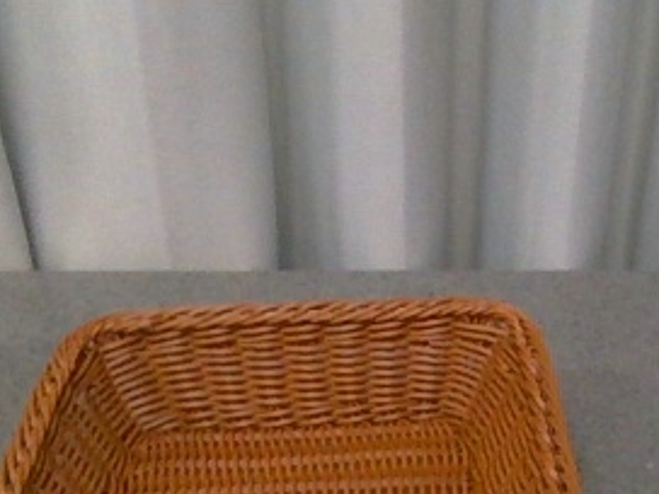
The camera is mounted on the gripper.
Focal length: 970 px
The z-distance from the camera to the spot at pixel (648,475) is 47.9 cm.
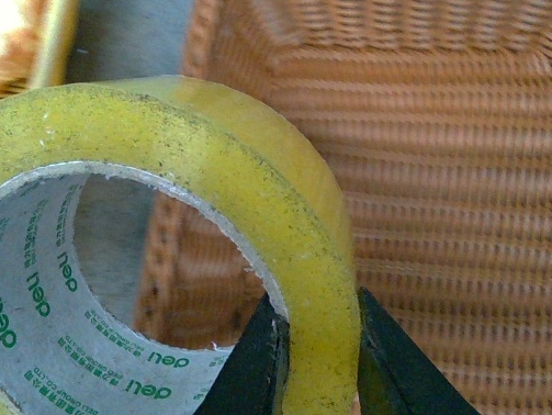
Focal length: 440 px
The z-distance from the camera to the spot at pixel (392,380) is 7.1 cm.
